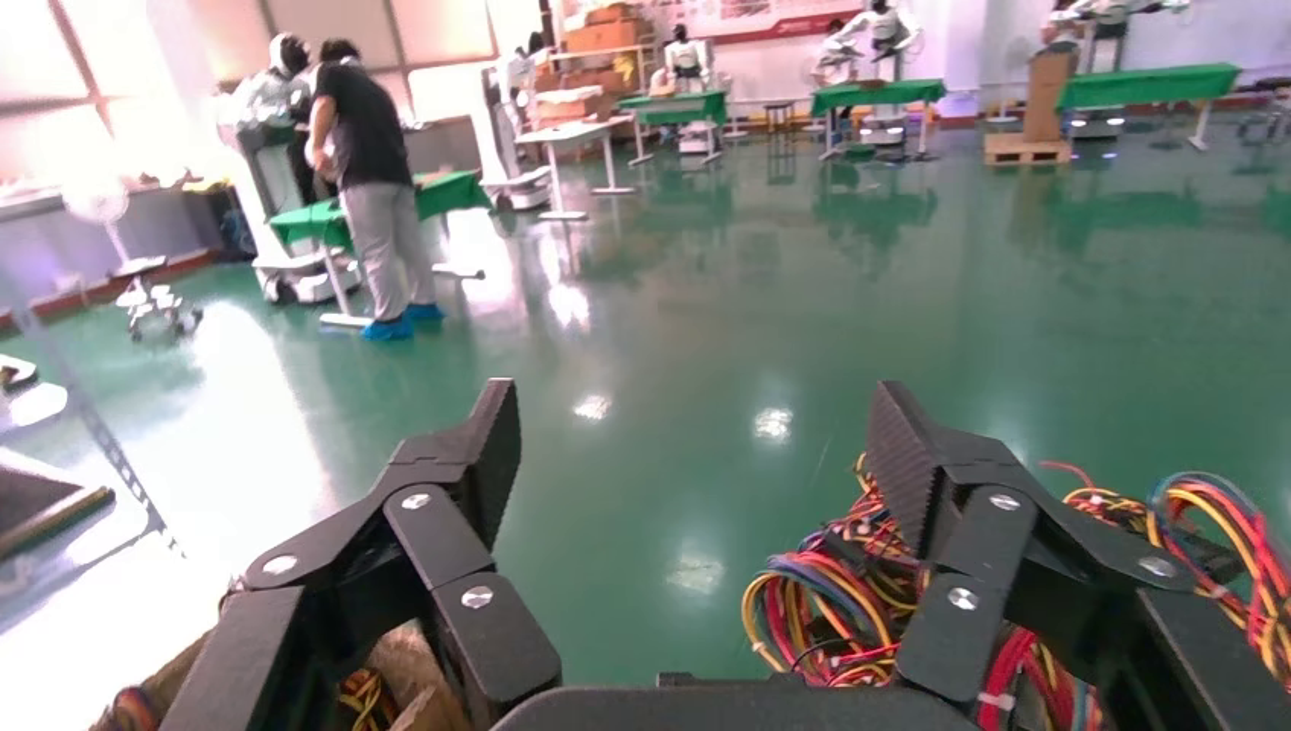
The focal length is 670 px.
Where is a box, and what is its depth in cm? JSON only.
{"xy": [603, 37], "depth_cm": 804.9}
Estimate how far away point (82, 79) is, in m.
5.141
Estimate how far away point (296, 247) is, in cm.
432.1
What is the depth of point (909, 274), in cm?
377.5
